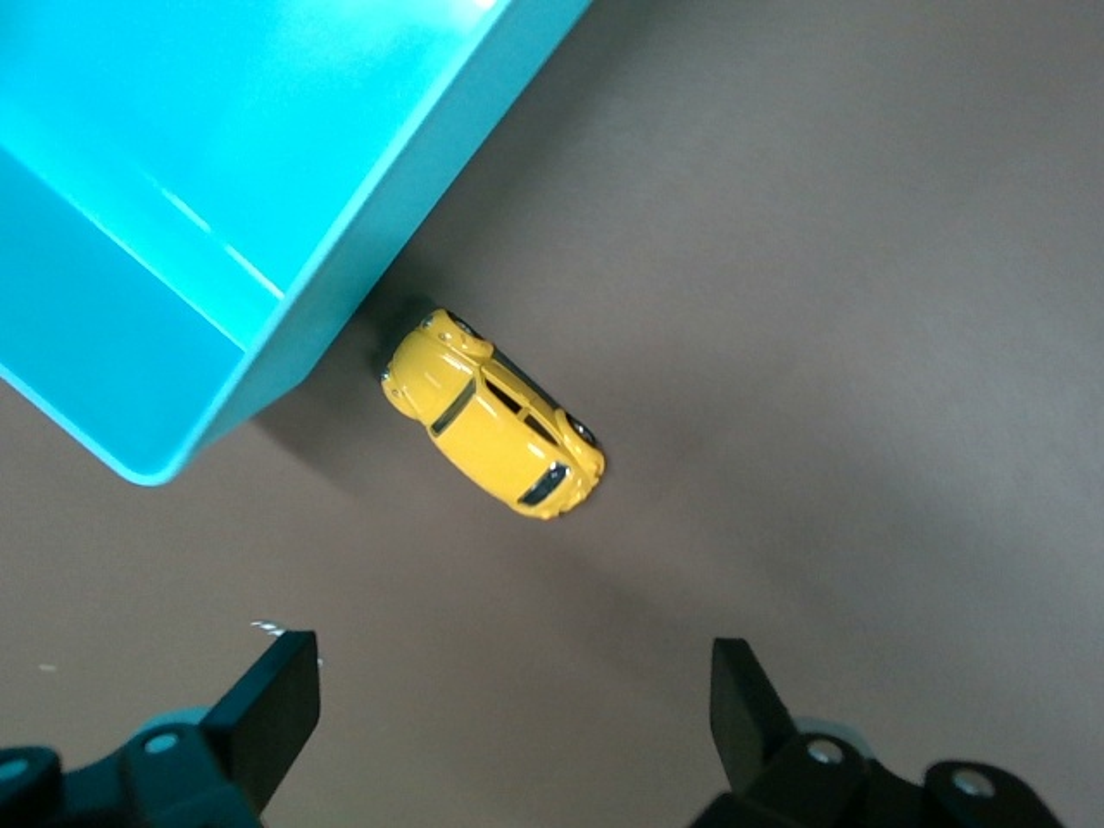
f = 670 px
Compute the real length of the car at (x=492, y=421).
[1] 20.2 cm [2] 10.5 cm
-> 2
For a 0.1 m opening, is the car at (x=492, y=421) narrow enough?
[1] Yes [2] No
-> 1
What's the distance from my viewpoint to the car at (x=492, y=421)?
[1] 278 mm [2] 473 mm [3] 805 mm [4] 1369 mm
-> 1
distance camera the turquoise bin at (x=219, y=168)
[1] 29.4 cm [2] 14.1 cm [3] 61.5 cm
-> 1
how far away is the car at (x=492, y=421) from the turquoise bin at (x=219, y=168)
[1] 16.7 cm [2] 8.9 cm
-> 1
